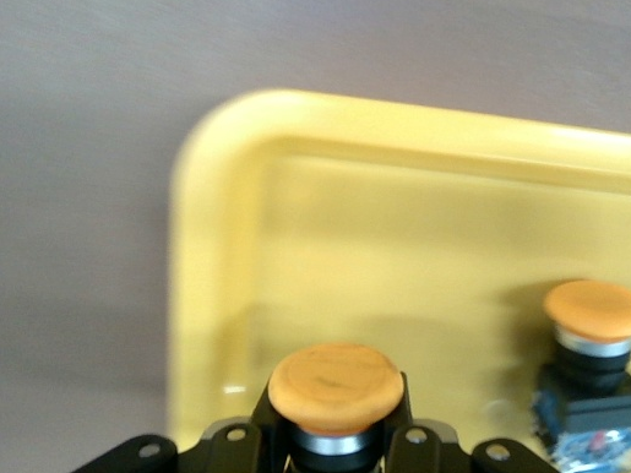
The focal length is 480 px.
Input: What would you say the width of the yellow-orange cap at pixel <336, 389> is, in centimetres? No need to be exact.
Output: about 4 cm
